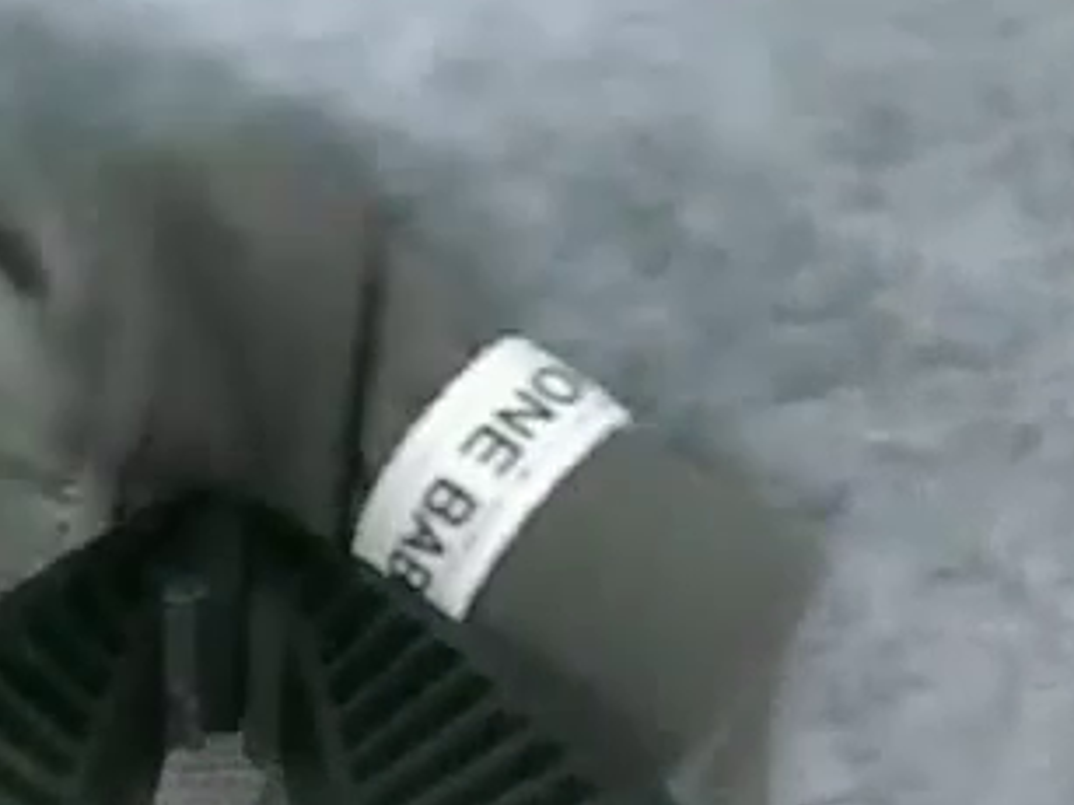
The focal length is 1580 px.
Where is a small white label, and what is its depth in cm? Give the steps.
Position in the image: (477, 467)
Endpoints: (417, 417), (531, 515)
Apparent size = √((531 − 417)² + (515 − 417)²) = 150 px
Real size ≈ 1.1 cm
Depth = focal length × real size / apparent size = 1580 × 1.1 / 150 = 11.6 cm
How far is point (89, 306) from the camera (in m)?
0.12
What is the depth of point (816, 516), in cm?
12.9
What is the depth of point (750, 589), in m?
0.12
